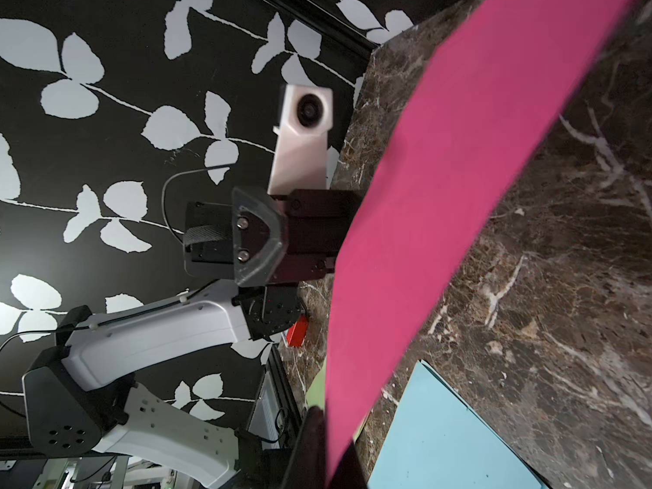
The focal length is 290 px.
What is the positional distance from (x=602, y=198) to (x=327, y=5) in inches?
23.01

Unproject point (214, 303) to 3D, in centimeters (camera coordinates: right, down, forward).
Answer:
(-11.4, 5.7, 29.5)

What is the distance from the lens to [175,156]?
0.609 metres

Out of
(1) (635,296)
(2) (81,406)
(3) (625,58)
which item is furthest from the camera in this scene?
(2) (81,406)

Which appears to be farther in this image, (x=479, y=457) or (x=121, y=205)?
(x=121, y=205)

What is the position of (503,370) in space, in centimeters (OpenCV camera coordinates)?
(15.8, 10.5, 26.3)

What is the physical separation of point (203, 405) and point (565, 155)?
0.885 m

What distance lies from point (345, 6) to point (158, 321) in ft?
2.007

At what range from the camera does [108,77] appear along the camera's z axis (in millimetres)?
538

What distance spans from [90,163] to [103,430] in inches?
18.47

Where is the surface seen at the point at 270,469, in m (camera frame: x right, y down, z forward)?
(-0.095, 0.353, 0.487)

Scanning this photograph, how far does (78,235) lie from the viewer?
581 mm

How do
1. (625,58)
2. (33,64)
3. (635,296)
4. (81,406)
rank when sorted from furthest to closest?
1. (33,64)
2. (81,406)
3. (625,58)
4. (635,296)

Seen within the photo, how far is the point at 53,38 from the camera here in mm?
498

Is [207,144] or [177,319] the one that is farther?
[207,144]

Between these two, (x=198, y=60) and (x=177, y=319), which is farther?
(x=198, y=60)

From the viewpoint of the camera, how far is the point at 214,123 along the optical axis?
0.620m

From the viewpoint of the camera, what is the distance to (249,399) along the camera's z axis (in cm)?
82.5

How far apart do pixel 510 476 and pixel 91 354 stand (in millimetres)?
391

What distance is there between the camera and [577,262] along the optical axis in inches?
9.19

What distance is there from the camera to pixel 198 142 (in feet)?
2.028

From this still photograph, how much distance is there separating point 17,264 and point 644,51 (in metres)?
0.920

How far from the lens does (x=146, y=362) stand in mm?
299
